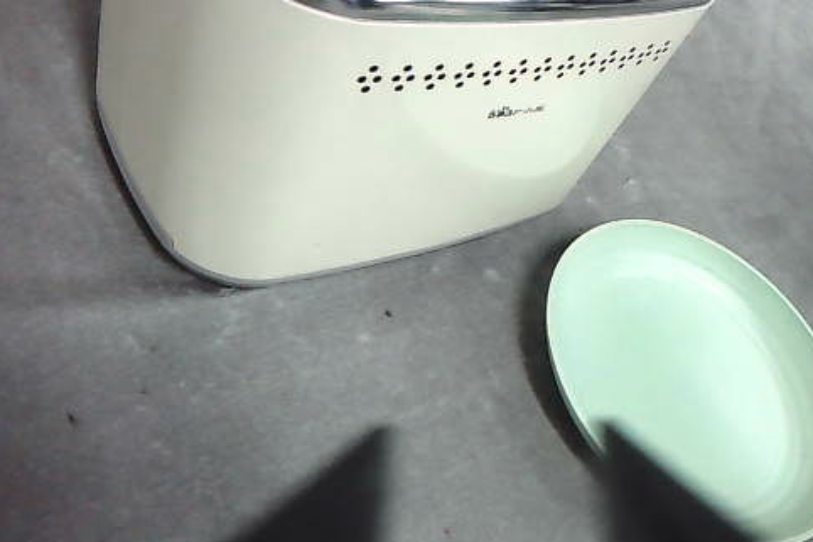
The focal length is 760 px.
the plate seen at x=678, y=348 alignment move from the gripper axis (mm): 110 to the right / 143 down
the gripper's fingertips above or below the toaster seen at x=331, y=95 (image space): below
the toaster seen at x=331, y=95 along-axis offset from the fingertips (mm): 160
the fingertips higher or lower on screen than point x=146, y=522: higher
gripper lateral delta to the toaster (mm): 57 to the left
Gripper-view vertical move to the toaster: up
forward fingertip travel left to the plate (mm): 311
